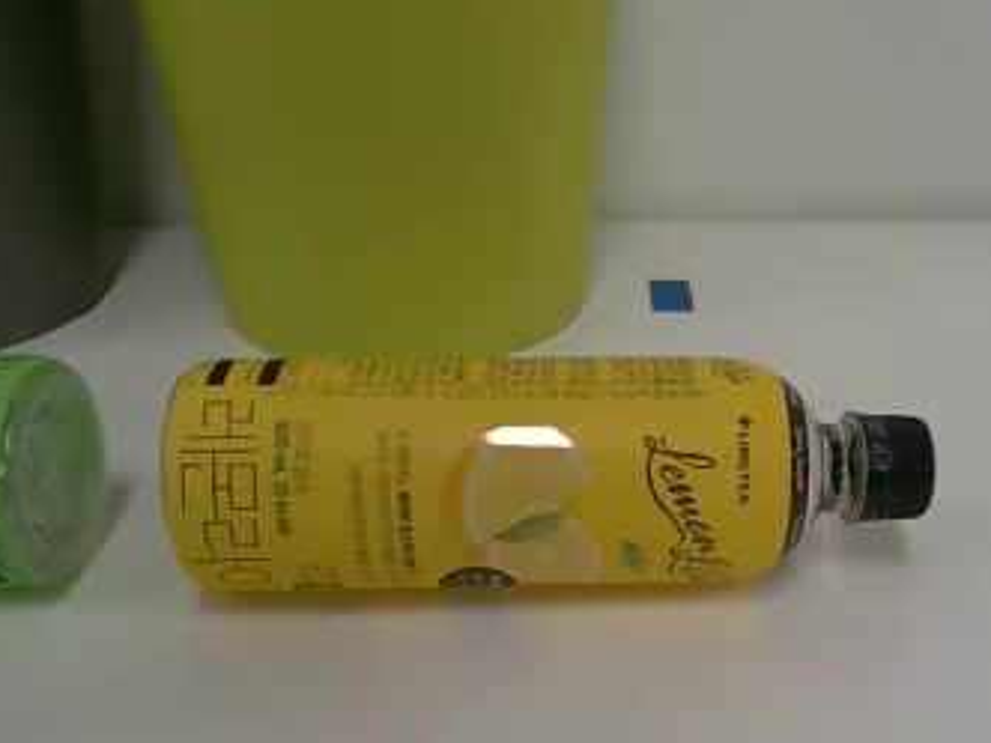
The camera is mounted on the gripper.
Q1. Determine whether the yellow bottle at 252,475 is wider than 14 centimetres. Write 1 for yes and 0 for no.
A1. 0

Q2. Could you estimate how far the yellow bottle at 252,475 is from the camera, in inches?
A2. 11.6 inches

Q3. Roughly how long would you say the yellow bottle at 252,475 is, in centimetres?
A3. 20.4 centimetres

